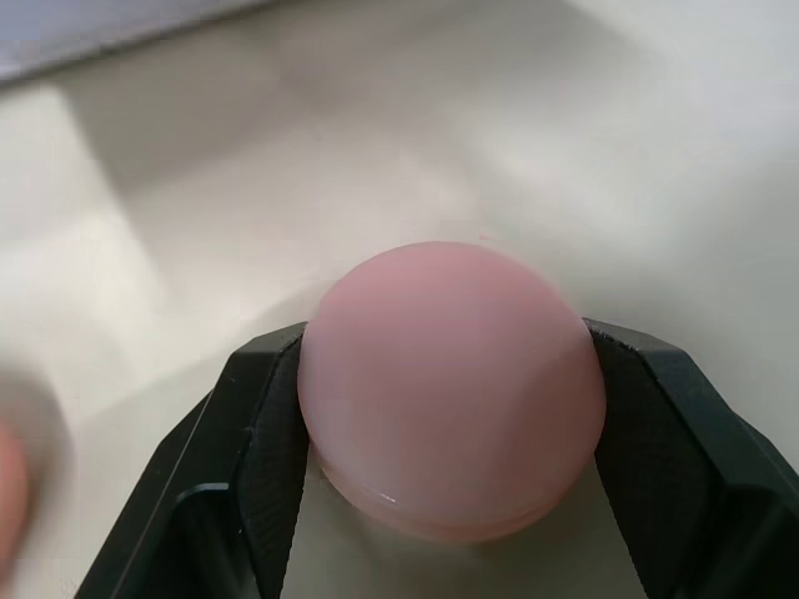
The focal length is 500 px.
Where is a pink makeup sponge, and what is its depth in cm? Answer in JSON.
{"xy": [453, 387], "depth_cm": 8.0}
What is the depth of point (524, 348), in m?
0.09
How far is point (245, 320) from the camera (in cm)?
10.5
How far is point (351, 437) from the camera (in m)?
0.08
